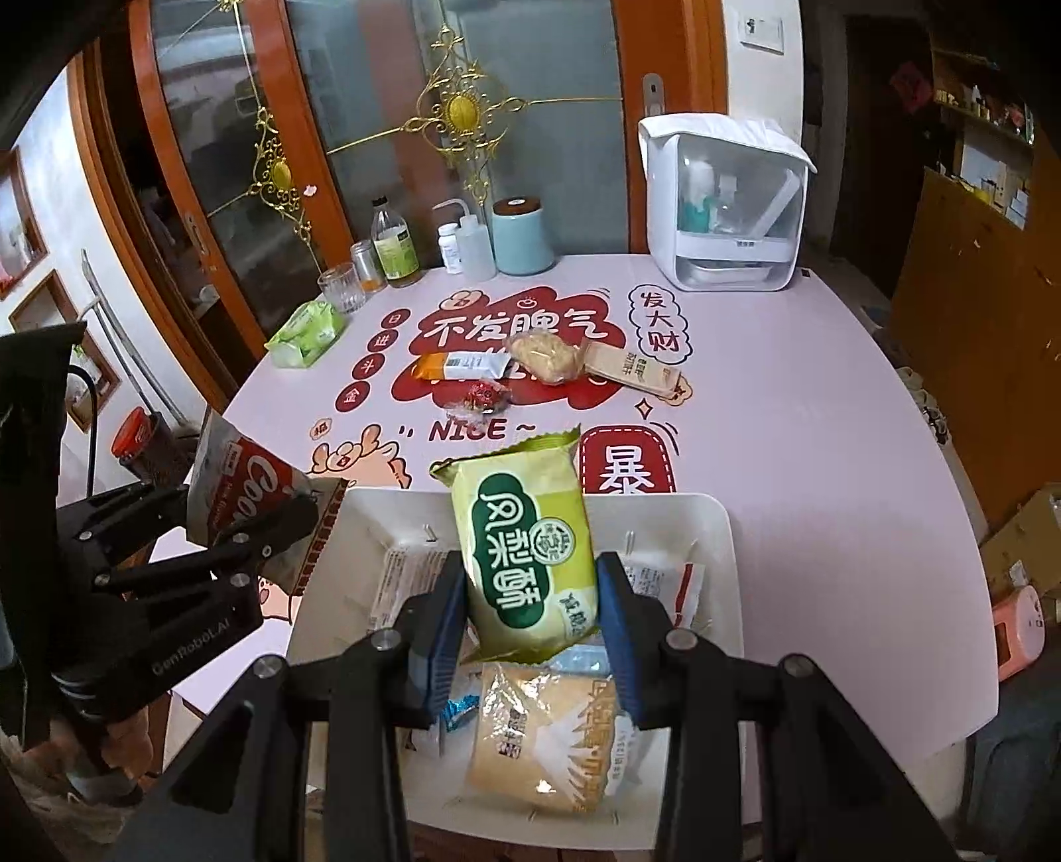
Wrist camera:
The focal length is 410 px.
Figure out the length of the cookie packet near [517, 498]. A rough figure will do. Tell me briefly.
About 6 cm.

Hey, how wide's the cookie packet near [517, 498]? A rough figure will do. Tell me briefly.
The cookie packet near [517, 498]: about 3 cm.

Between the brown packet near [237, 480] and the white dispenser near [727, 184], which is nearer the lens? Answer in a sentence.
That's the brown packet.

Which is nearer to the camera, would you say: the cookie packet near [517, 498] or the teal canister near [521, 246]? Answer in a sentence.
The cookie packet sits closer.

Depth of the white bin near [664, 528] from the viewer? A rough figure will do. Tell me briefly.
Looks like 30 cm.

